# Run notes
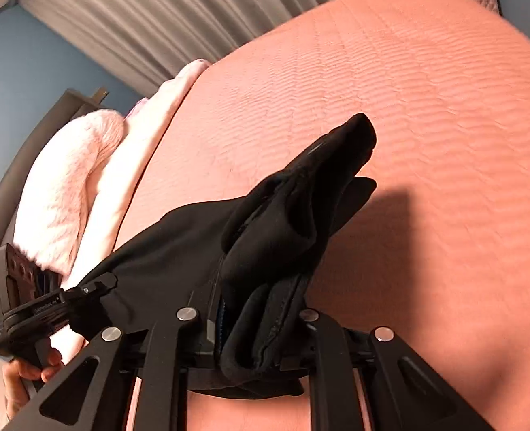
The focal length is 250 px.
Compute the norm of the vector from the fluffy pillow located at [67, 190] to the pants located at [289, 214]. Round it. 94 cm
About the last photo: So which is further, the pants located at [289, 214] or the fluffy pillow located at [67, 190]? The fluffy pillow
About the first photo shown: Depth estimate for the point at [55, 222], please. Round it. 64 cm
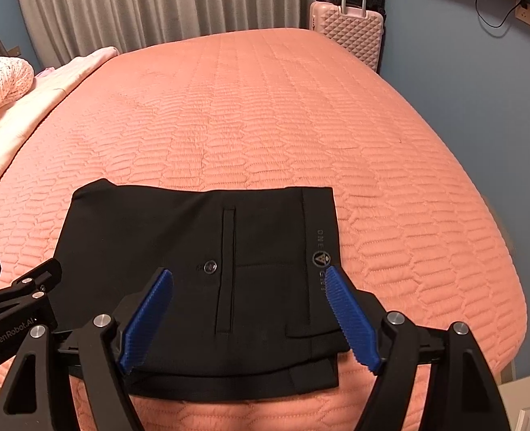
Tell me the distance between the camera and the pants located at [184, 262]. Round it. 22 cm
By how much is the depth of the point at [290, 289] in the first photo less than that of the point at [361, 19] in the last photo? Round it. 88 cm
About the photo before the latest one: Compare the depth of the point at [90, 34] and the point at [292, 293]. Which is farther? The point at [90, 34]
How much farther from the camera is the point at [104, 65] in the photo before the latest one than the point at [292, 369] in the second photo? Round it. 110 cm
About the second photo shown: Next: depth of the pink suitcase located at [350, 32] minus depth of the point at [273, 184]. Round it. 72 cm
